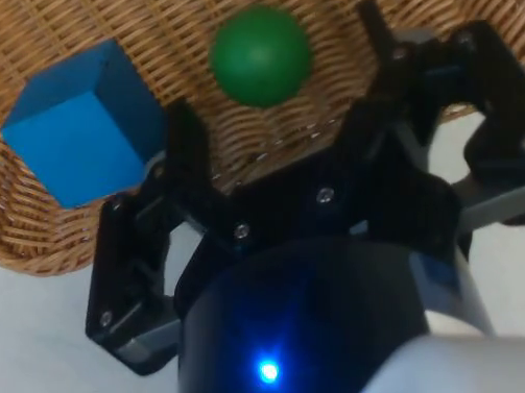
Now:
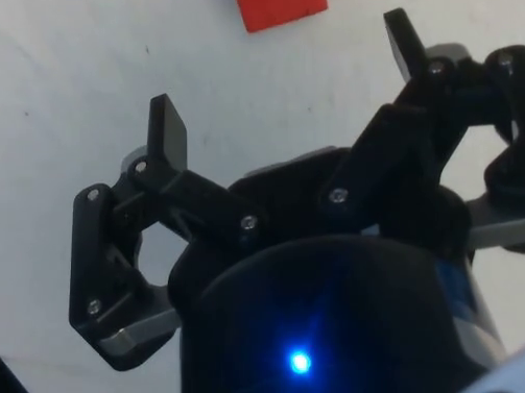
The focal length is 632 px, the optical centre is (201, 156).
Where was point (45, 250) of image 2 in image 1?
out of view
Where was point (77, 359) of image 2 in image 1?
out of view
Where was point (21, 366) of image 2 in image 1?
out of view
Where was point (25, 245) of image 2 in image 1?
out of view
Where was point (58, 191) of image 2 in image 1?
out of view
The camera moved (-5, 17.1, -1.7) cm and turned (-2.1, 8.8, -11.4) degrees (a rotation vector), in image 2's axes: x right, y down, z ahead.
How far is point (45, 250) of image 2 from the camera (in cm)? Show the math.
In image 1: out of view, so can't triangulate
Depth by eye ≈ 57.3 cm
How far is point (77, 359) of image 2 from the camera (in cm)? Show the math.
In image 1: out of view, so can't triangulate
Depth by eye ≈ 66.1 cm
